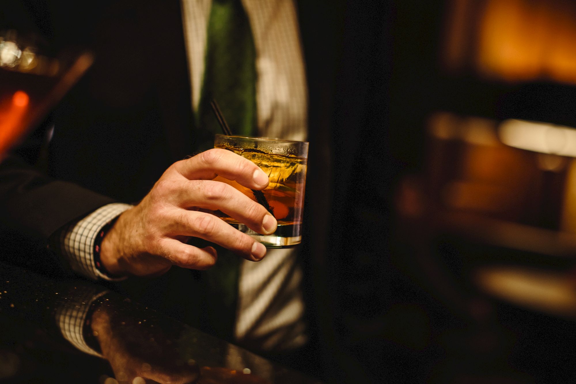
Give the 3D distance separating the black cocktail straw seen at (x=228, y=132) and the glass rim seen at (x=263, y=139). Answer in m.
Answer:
0.066
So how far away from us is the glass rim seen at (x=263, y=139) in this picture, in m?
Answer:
0.434
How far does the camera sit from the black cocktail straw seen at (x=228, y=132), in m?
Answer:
0.489
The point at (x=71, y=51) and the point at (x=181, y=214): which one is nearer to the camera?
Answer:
point at (x=181, y=214)
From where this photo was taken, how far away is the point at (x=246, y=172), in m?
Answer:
0.412
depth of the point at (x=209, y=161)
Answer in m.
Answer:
0.418
